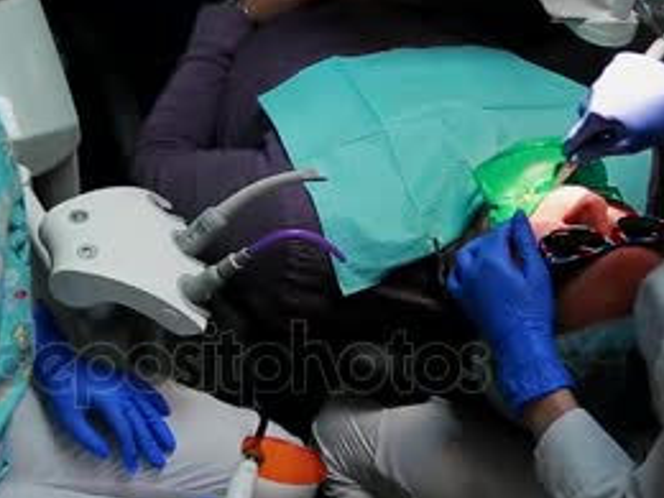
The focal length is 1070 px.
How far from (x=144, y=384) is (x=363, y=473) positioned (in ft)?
0.95

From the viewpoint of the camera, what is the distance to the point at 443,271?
1.25 meters

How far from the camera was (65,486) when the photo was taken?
1197mm

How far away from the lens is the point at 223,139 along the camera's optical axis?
4.70 feet

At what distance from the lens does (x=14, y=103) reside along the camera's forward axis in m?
1.20

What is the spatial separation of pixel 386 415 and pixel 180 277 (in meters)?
0.34

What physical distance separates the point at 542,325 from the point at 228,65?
2.00 feet

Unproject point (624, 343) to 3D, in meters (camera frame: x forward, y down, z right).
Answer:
(1.15, 0.10, 0.30)

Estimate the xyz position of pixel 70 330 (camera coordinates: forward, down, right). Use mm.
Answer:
(1252, 97, -309)

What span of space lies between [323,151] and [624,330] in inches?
15.3

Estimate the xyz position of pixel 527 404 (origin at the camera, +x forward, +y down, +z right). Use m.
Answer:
(1.09, 0.15, 0.19)

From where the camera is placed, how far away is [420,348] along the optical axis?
4.21 feet

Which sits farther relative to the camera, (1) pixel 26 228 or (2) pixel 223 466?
(2) pixel 223 466

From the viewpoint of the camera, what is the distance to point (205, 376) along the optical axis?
1395 millimetres

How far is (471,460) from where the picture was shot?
1.22 meters

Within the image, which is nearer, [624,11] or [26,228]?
[26,228]

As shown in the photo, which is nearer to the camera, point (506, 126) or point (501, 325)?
point (501, 325)

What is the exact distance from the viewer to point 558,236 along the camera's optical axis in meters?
1.16

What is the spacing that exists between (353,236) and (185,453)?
32 centimetres

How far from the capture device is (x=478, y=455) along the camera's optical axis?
1222 mm

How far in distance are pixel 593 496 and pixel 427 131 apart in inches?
18.8
